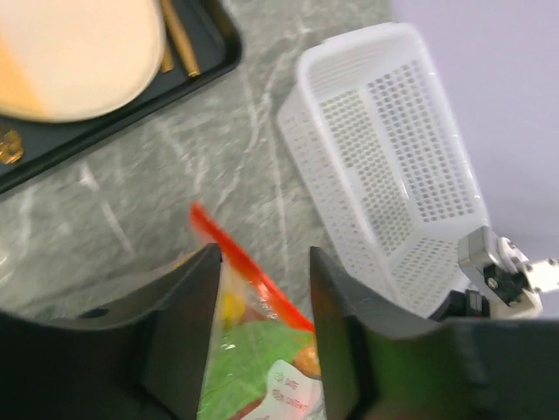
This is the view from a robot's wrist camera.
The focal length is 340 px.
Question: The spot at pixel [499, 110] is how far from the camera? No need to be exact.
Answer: around 62 centimetres

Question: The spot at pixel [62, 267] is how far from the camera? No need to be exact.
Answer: around 29 centimetres

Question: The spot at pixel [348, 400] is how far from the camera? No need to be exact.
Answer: around 7 centimetres

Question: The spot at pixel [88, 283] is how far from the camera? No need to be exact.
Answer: around 30 centimetres

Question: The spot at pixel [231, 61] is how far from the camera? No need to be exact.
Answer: around 39 centimetres

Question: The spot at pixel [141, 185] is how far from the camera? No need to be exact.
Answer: around 34 centimetres

